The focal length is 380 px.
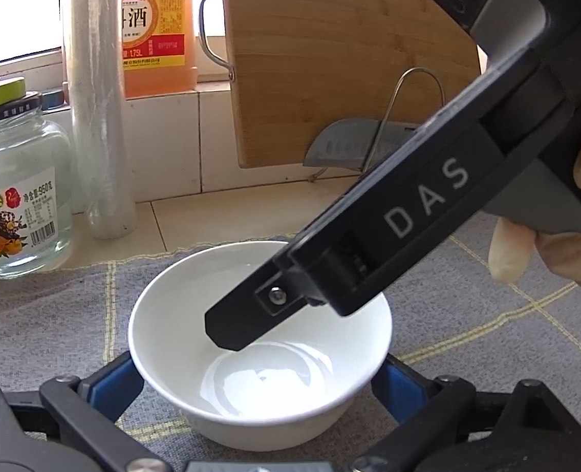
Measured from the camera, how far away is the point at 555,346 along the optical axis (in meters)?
0.22

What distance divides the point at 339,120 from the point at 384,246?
0.30 m

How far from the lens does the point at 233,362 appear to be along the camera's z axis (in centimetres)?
17.5

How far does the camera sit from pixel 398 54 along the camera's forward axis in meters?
0.37

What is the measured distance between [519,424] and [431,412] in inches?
0.88

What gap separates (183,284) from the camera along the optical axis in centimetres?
17.5

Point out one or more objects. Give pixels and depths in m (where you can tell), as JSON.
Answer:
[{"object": "white bowl", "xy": [258, 347]}, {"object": "grey checked mat", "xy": [48, 311], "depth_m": 0.212}, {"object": "cooking wine bottle", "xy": [158, 4], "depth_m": 0.299}, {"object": "glass jar", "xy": [7, 188]}, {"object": "wooden cutting board", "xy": [340, 40], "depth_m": 0.336}]

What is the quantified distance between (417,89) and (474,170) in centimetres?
36.9

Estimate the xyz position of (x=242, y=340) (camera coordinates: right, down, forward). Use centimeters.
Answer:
(-1.4, 3.2, 11.2)

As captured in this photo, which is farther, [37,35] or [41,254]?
[37,35]

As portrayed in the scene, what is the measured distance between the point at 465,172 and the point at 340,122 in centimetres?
28.8

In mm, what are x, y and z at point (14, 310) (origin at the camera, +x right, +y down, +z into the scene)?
(-188, 48, 207)

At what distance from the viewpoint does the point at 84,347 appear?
0.19 meters

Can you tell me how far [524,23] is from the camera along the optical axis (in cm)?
9.3

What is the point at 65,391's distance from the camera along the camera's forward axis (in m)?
0.08

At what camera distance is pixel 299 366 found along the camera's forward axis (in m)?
0.17

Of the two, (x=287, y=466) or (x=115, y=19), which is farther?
(x=115, y=19)

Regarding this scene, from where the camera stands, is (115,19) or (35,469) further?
(115,19)
